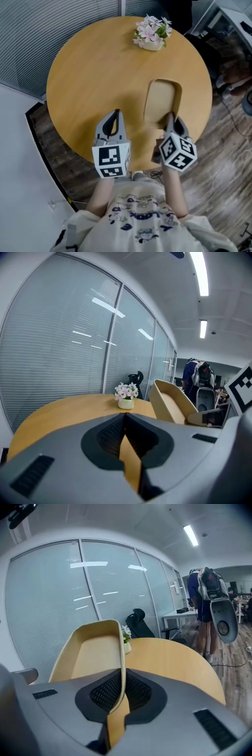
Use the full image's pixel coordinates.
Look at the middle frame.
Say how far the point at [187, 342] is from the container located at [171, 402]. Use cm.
About 460.9 centimetres.

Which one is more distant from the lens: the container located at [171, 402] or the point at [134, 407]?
The point at [134, 407].

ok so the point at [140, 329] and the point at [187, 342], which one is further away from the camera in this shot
The point at [187, 342].

